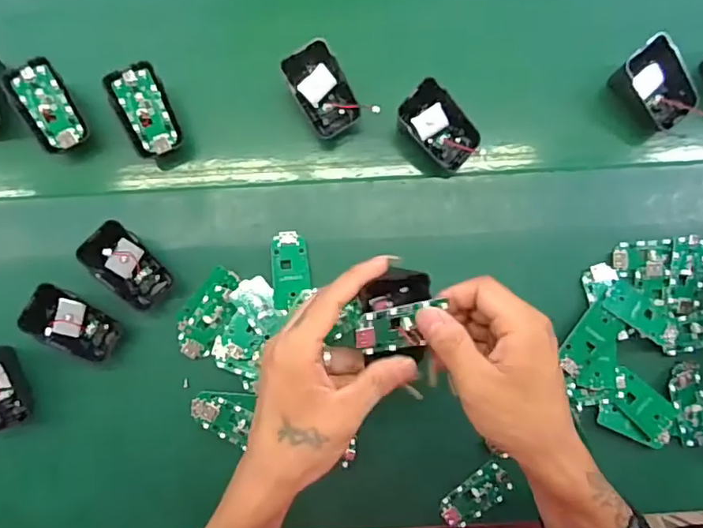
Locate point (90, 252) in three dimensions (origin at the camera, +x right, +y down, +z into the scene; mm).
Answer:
(-200, -7, 414)

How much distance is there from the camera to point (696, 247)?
1.464 feet

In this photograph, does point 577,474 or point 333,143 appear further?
point 333,143

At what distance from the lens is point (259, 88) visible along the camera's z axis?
517 mm

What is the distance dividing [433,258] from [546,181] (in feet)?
0.39

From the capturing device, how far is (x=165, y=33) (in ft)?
1.69

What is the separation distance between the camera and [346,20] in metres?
0.54

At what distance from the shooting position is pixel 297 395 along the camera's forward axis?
0.986ft

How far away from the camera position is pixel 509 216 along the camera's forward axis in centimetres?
45.6

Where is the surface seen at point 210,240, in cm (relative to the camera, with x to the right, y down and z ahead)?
(-11.6, -1.7, 44.4)

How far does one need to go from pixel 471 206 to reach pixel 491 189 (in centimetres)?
2.3

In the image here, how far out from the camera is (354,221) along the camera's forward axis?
454 mm

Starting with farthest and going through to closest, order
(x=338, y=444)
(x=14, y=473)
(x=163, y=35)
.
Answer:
(x=163, y=35) > (x=14, y=473) > (x=338, y=444)

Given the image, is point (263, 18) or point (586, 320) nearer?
point (586, 320)

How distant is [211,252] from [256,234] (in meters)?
0.04

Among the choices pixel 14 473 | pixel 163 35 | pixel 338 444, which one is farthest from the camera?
pixel 163 35

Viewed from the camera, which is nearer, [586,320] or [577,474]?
[577,474]

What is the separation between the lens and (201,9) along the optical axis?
1.717 ft

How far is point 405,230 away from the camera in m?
0.45

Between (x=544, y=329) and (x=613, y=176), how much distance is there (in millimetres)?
226

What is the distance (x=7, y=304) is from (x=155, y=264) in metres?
0.15

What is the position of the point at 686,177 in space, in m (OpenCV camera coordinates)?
(0.291, -0.073, 0.468)

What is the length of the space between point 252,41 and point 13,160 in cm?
24.1
